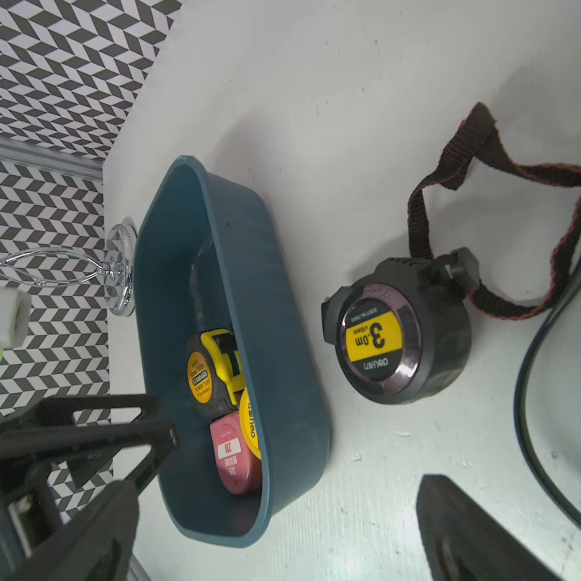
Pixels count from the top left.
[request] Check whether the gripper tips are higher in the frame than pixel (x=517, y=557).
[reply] yes
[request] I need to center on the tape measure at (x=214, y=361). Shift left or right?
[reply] left
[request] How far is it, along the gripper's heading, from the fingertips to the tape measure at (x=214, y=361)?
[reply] 0.15 m
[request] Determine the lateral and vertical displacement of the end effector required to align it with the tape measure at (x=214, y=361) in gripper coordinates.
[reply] left: 0.03 m, down: 0.07 m
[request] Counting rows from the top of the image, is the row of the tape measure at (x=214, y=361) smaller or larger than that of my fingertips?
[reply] smaller
